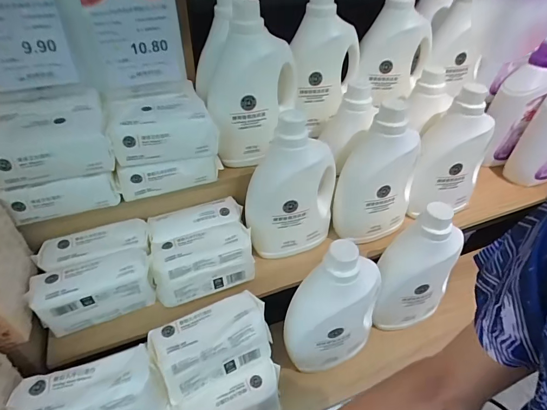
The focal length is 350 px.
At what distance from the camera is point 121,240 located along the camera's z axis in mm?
676

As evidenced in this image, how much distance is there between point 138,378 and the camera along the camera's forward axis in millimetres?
516

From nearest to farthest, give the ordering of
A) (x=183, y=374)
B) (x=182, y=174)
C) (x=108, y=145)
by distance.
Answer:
(x=183, y=374) < (x=108, y=145) < (x=182, y=174)

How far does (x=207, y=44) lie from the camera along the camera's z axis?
28.26 inches

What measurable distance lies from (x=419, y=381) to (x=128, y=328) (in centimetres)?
50.5

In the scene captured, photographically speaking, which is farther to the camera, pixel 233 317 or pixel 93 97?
pixel 93 97

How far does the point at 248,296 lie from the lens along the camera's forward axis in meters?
0.615

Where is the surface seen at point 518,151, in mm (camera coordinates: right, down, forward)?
(694, -153, 1007)

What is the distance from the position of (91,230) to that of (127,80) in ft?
1.016

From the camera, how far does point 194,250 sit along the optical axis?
0.661m

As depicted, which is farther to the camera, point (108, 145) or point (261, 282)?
point (261, 282)

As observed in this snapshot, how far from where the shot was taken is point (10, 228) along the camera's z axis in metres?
0.610

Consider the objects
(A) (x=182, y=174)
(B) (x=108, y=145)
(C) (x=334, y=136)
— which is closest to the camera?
(B) (x=108, y=145)

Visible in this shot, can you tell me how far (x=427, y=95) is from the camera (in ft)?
2.708

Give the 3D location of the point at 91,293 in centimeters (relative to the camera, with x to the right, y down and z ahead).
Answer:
(-30.8, 15.1, 60.0)

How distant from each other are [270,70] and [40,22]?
0.434m

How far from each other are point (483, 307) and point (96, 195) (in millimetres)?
632

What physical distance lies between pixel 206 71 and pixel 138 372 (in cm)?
60.4

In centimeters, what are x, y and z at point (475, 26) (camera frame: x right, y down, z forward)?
(52.4, -46.4, 92.1)

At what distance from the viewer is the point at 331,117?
2.871 feet

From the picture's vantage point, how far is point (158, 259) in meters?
0.636

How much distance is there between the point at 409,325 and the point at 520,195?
536mm

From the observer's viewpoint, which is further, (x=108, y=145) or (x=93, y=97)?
(x=93, y=97)
